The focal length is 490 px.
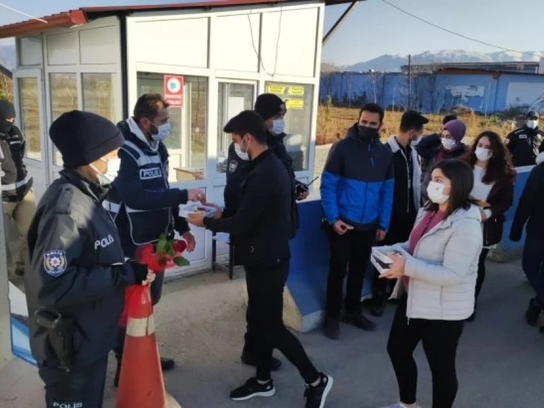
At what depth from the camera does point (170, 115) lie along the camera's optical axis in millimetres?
5680

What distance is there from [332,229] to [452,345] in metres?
1.66

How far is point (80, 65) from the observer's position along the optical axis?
554 cm

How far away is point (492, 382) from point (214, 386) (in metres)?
2.11

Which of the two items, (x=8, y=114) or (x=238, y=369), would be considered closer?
(x=238, y=369)

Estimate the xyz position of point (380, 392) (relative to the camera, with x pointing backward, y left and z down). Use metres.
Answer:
(-3.50, -0.78, 1.36)

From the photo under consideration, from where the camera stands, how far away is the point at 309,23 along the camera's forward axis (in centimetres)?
638

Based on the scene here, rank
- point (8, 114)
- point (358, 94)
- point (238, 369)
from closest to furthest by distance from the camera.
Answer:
point (238, 369)
point (8, 114)
point (358, 94)

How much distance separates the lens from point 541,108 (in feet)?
132

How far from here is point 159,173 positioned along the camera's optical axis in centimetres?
333

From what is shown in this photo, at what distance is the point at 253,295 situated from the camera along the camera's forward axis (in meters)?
3.18

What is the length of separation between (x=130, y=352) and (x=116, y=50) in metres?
3.26

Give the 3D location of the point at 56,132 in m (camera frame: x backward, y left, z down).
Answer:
(-2.16, 0.93, -0.31)

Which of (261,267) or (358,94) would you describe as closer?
(261,267)

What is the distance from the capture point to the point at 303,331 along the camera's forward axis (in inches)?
170

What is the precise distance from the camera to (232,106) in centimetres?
601

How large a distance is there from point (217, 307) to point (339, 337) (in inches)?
48.5

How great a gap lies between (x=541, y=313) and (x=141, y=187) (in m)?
4.17

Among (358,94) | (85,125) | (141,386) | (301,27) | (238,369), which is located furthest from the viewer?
(358,94)

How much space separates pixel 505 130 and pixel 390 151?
99.7ft

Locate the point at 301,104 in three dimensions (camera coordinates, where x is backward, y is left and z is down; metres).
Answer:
(-6.65, -0.40, -1.36)

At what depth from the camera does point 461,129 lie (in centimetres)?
471
